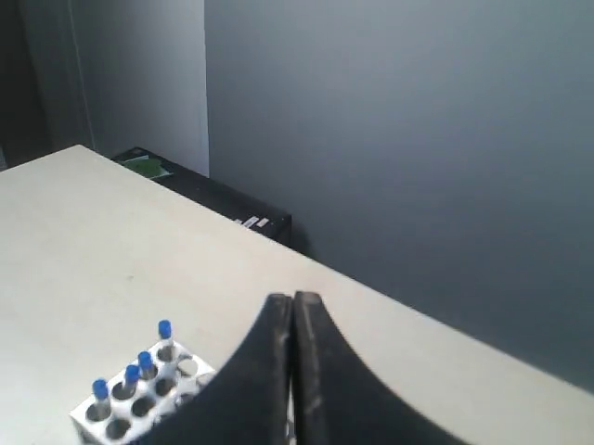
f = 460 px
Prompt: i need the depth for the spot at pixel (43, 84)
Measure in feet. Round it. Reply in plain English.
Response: Measured from the camera, the spot at pixel (43, 84) is 6 ft away.

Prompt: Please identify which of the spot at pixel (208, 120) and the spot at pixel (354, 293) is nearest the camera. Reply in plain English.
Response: Out of the spot at pixel (208, 120) and the spot at pixel (354, 293), closest to the camera is the spot at pixel (354, 293).

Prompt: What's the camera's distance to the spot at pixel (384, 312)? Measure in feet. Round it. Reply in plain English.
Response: The spot at pixel (384, 312) appears at a camera distance of 2 ft.

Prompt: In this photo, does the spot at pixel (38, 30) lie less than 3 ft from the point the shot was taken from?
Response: nope

